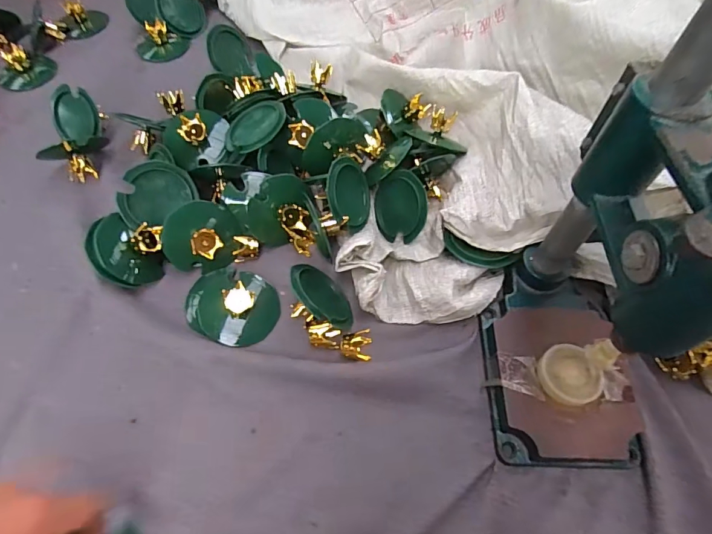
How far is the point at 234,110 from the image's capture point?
1.585 ft

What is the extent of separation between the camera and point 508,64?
0.52 meters

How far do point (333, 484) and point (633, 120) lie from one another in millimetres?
335

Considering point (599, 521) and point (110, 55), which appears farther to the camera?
point (110, 55)

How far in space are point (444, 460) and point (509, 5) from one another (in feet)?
1.74

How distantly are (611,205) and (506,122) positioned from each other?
204mm

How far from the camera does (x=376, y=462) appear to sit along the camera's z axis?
34.3 cm

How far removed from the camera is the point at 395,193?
457 millimetres

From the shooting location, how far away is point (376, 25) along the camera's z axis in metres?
0.58

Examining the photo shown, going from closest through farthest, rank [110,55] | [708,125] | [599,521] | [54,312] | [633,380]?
[708,125] < [599,521] < [633,380] < [54,312] < [110,55]

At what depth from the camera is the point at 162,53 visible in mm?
632

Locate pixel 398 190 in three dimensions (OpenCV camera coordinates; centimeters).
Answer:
(4.7, -8.4, 45.6)

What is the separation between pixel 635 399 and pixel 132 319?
46.5 cm

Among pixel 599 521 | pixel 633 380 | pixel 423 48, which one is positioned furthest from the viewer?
pixel 423 48

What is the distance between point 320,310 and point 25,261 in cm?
32.0

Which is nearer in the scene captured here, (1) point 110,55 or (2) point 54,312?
(2) point 54,312

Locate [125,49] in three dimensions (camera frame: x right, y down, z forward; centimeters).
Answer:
(-35.3, -33.3, 63.6)

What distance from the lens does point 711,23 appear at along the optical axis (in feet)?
0.65

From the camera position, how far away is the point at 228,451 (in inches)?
13.78

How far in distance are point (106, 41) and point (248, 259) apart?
1.596 ft

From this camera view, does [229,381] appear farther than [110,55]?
No

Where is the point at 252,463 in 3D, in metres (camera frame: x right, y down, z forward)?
(-0.086, 0.163, 0.345)

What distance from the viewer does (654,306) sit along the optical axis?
0.793 feet
